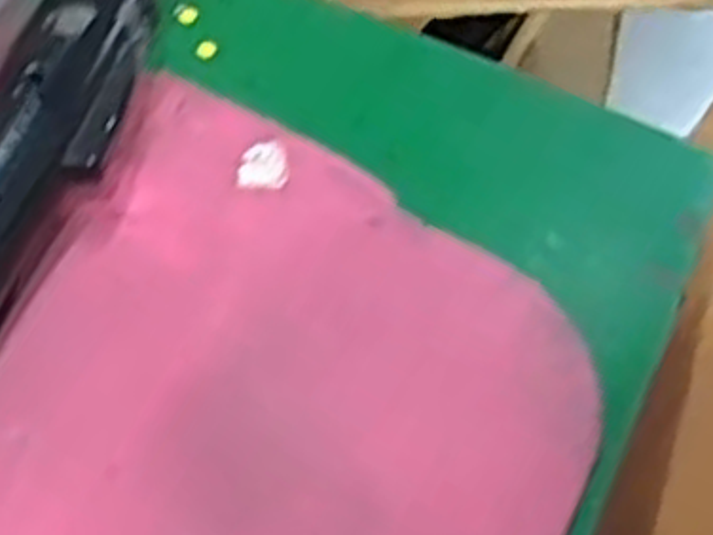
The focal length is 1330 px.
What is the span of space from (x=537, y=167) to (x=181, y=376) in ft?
0.53

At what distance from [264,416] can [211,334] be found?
0.03m

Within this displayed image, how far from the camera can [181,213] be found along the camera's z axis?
43.9 centimetres

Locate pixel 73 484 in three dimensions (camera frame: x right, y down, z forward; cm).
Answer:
(-7.9, 6.1, 36.9)

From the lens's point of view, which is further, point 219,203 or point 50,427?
point 219,203

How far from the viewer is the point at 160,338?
40.5cm

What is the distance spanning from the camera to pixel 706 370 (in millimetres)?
564

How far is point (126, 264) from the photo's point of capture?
42.2 centimetres

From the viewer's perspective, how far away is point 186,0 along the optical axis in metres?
0.52

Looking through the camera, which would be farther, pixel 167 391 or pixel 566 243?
pixel 566 243

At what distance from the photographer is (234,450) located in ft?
1.27

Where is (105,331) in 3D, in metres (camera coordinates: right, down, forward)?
(-0.077, 0.020, 0.403)

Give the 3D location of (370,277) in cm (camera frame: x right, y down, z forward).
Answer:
(0.4, 0.3, 43.8)

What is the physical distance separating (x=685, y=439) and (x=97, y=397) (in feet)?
0.93

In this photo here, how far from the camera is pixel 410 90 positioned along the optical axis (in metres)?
0.51

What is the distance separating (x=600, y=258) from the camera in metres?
0.47

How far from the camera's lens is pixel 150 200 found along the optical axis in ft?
1.44

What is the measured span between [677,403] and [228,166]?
229 mm

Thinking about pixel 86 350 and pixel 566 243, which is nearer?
pixel 86 350

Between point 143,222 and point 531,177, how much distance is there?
0.14m

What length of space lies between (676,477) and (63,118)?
1.025 ft
